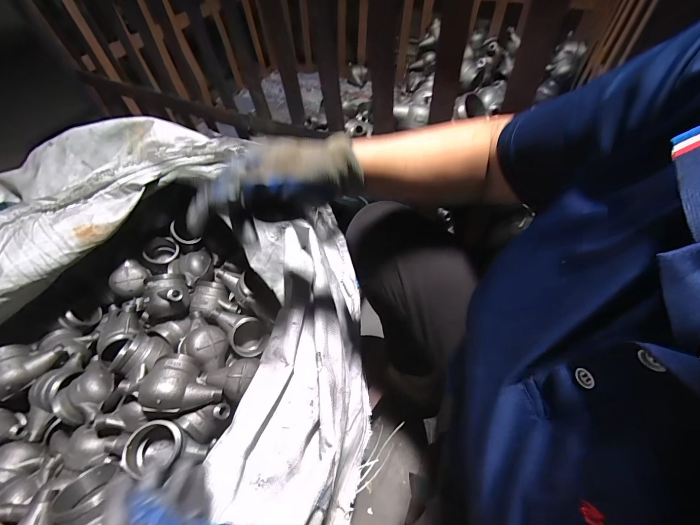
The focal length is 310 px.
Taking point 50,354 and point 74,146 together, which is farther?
point 74,146

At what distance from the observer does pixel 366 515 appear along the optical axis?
25.51 inches

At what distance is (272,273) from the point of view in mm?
519

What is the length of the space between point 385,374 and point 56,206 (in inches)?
29.21

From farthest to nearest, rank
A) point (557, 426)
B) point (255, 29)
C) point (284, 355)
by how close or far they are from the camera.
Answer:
point (255, 29), point (284, 355), point (557, 426)

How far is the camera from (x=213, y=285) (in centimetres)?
67.8

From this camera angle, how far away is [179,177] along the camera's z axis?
2.080 ft

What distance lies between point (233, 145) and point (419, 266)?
1.668 ft

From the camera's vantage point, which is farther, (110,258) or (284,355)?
(110,258)

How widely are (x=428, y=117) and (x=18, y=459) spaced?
0.939 m

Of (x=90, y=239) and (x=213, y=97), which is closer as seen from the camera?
(x=90, y=239)

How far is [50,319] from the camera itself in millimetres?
763

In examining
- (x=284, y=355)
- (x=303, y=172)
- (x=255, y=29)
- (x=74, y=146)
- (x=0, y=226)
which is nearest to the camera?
(x=303, y=172)

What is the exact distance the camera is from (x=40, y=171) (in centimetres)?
69.5

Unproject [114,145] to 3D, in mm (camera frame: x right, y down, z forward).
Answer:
(-535, -266, 695)

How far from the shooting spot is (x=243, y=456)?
0.332 m

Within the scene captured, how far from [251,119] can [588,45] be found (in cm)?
106.9

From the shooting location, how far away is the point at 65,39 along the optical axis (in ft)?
2.567

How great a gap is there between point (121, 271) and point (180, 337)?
0.219m

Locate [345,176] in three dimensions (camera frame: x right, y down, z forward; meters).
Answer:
(-0.005, -0.081, 0.288)

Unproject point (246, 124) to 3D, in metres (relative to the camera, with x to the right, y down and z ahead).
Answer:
(-0.241, -0.322, 0.715)

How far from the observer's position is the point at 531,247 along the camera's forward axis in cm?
26.5
